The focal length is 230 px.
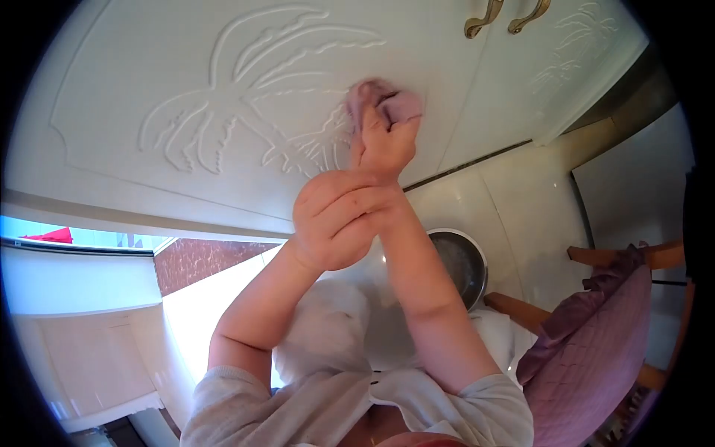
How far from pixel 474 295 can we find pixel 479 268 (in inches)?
3.29

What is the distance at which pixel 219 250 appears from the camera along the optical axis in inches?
32.28

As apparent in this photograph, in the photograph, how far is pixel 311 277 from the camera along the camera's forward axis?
25.7 centimetres

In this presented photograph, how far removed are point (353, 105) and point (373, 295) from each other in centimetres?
58.9

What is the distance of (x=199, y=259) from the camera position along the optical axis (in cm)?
84.9

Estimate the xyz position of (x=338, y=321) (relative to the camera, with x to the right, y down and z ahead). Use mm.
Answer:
(-23, 166, 373)

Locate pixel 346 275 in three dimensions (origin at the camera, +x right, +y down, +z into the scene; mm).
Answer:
(-13, 126, 579)

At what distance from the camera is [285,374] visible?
1.101ft

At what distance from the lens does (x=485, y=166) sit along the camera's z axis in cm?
64.2

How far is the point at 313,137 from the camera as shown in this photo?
0.240 metres

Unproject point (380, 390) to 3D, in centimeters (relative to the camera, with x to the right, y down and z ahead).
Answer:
(3.8, 21.2, 24.0)

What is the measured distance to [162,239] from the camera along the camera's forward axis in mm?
945

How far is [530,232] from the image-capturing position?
59.3cm

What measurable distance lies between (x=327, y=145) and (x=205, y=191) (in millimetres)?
174

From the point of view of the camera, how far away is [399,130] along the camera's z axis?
0.669 ft
